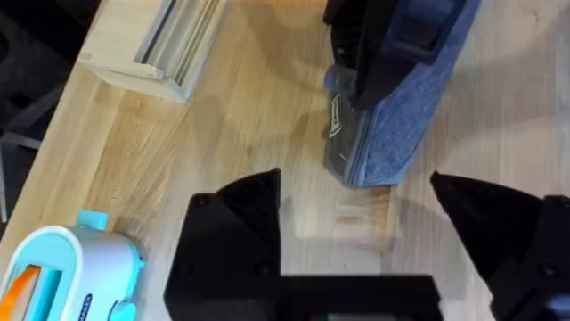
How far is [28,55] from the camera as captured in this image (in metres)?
1.499

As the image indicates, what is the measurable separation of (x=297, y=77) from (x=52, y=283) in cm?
29.2

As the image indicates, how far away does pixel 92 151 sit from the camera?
380 millimetres

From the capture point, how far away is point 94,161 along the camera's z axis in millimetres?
375

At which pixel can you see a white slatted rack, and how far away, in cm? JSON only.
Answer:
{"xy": [165, 45], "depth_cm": 35.9}

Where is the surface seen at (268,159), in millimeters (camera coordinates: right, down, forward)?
(-15, -5, 340)

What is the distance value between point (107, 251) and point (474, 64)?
39.2cm

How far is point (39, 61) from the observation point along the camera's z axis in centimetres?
147.8

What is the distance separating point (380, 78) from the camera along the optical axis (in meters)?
0.187

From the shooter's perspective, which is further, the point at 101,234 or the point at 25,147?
the point at 25,147

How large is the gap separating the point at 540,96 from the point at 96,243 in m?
0.425

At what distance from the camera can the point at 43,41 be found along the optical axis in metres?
1.186

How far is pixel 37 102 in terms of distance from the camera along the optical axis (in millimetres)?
1226

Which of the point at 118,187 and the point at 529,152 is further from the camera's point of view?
the point at 118,187

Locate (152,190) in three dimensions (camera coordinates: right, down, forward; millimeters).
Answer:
(-141, 29, 353)

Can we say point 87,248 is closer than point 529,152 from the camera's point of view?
Yes

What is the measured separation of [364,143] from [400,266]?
120 millimetres

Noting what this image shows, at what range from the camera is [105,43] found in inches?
13.77
